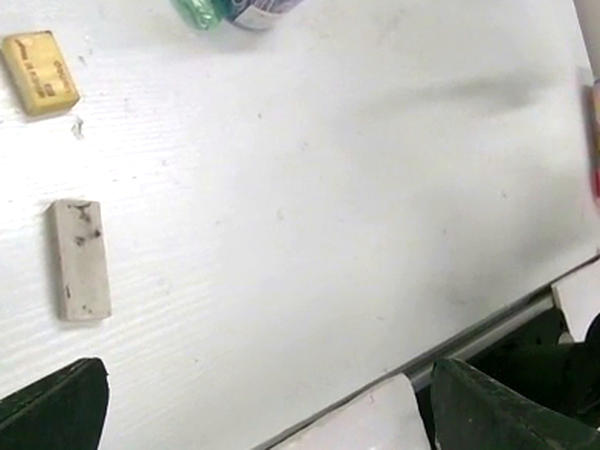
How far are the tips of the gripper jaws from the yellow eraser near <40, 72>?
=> 19.6 cm.
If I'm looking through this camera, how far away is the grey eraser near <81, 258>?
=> 26.6 cm.
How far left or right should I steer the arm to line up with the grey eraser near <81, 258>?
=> Left by 8.6 cm.
